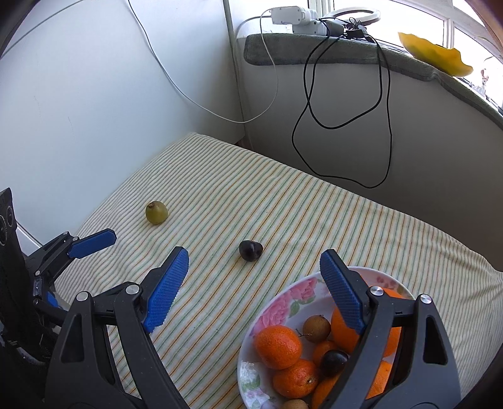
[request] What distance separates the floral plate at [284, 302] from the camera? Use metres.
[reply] 0.150 metres
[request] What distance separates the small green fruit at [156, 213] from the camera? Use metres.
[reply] 0.251 metres
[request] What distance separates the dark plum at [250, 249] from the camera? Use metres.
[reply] 0.198 metres
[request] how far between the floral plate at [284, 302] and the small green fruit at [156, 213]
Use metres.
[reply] 0.204 metres
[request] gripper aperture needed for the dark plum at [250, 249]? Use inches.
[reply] 1.1 inches
